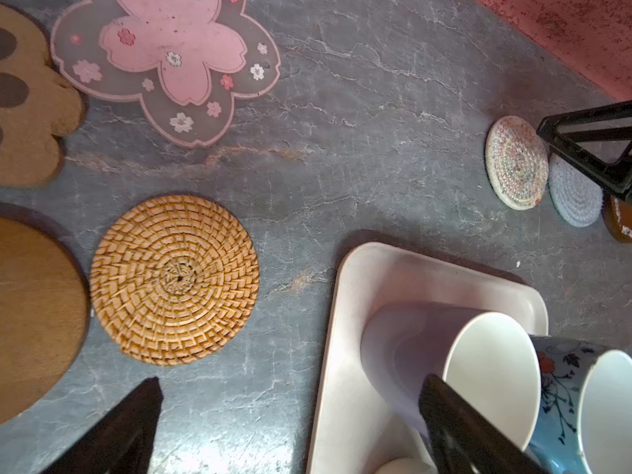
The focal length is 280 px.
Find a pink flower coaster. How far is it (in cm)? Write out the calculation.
Pixel: (171, 49)
Edges: (60, 67), (278, 67)
Size in pixels = 278 − 60 = 218 px
Physical size ≈ 15.1 cm
Depth = focal length × physical size / size in pixels = 280 × 15.1 / 218 = 19.4 cm
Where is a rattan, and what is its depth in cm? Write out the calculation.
Pixel: (174, 270)
Edges: (124, 215), (225, 344)
Size in pixels = √((225 − 124)² + (344 − 215)²) = 164 px
Physical size ≈ 10.6 cm
Depth = focal length × physical size / size in pixels = 280 × 10.6 / 164 = 18.1 cm
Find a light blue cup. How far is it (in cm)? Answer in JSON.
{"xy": [612, 433], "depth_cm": 19.6}
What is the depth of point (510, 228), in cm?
32.2
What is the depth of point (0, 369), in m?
0.150
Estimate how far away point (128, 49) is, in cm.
19.4
